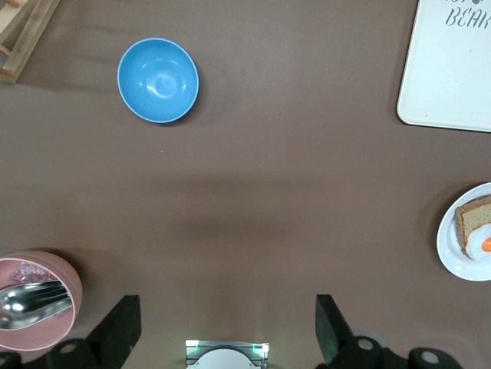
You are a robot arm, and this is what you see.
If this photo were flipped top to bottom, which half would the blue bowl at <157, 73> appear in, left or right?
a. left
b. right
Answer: a
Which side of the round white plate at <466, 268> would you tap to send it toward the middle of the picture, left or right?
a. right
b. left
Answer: a
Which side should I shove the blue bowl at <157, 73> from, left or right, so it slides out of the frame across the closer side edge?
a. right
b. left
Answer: a
